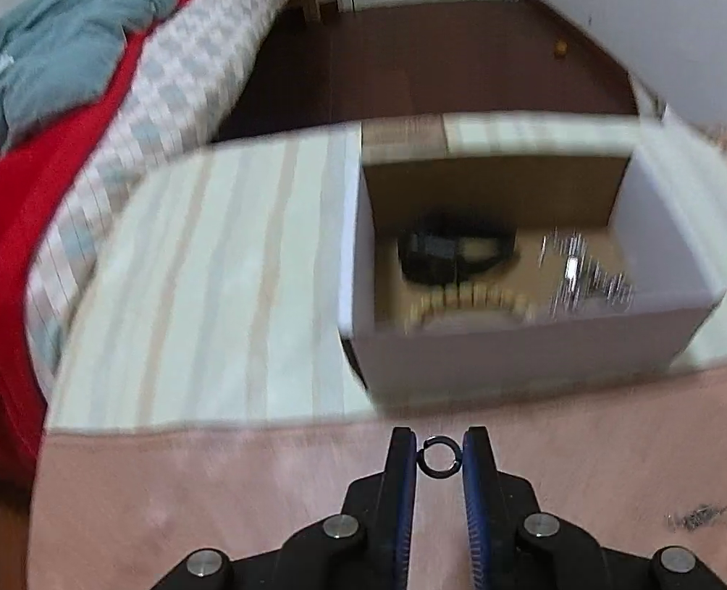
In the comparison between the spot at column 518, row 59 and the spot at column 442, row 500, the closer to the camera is the spot at column 442, row 500.
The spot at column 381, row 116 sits 123.1 cm from the camera.
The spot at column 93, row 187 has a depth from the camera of 37.8 cm.
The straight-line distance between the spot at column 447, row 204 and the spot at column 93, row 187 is 34.7 cm.
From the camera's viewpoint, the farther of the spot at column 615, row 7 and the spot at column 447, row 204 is the spot at column 615, row 7.
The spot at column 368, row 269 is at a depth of 25.4 cm.
